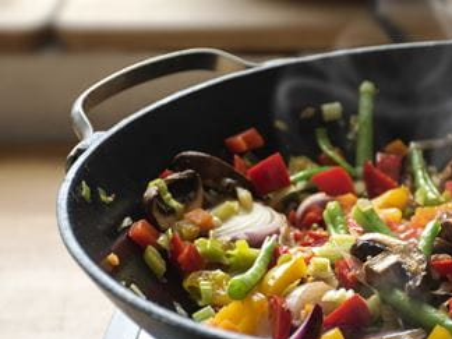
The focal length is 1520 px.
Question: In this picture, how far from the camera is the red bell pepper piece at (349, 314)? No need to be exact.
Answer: roughly 65 cm

